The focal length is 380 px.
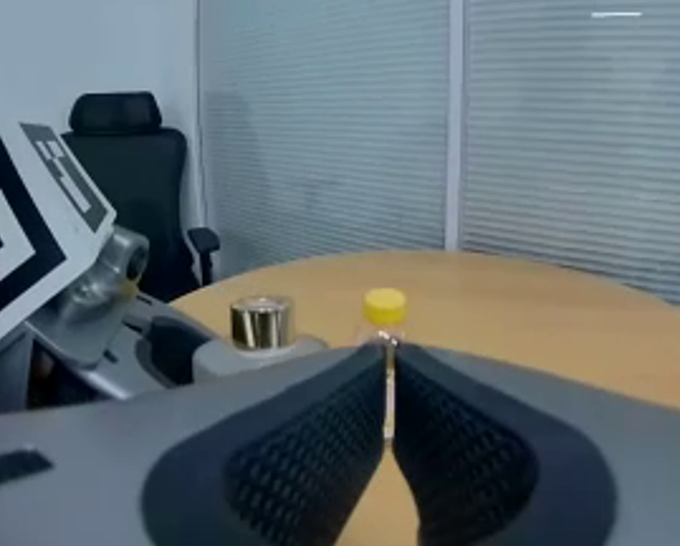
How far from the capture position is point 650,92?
54.6 cm

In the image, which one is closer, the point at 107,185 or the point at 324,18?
the point at 324,18

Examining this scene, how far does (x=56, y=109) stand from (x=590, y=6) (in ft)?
5.646

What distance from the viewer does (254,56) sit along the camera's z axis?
1.136 metres

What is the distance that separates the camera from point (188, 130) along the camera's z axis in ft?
4.816

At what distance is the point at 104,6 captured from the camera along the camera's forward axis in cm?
114.2

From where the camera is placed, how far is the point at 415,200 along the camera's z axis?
0.967 meters

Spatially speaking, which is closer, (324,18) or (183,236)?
(324,18)

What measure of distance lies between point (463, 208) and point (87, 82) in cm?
143.9

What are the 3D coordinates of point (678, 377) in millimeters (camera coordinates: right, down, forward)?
(453, 179, 430)

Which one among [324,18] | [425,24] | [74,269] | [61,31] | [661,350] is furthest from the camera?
[61,31]

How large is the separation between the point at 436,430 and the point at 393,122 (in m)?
0.935

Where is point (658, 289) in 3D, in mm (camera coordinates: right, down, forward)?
(674, 79, 684)

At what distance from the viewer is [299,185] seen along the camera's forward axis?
1202 millimetres

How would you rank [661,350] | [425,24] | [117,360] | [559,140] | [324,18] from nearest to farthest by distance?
1. [117,360]
2. [661,350]
3. [559,140]
4. [425,24]
5. [324,18]

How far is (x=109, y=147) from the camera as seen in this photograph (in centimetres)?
129.7

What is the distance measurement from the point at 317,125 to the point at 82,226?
1.023 m

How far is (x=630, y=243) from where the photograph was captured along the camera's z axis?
2.260 feet

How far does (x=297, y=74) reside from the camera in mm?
1052

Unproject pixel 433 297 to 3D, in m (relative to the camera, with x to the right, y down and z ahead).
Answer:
(0.172, 0.049, 0.716)

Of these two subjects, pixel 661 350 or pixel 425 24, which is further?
pixel 425 24

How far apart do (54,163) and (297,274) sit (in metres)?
0.692

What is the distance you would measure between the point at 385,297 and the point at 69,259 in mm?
287
